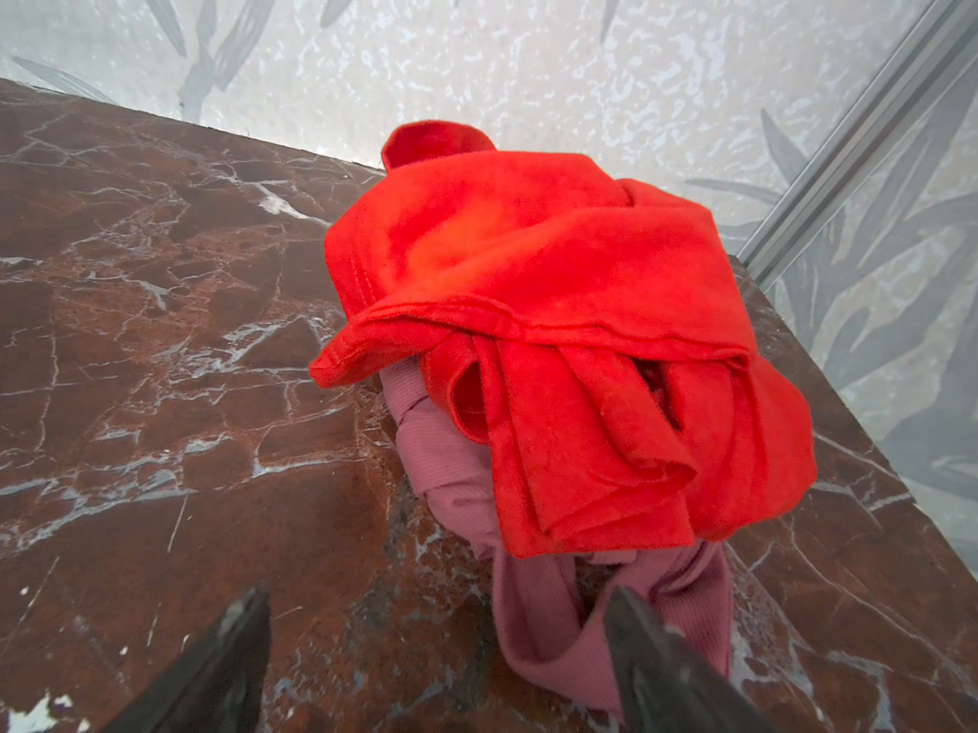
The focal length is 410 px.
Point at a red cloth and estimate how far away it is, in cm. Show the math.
Position in the image: (547, 278)
Edges: (382, 181), (764, 518)
Apparent size = sqrt((764 - 382)**2 + (518 - 181)**2) = 509 px
Real size ~ 17.9 cm
Depth = focal length * real size / apparent size = 410 * 17.9 / 509 = 14.4 cm
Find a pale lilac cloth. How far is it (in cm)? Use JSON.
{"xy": [552, 642], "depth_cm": 14.3}
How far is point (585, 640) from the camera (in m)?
0.131
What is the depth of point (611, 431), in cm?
12.1
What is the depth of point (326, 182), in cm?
35.7
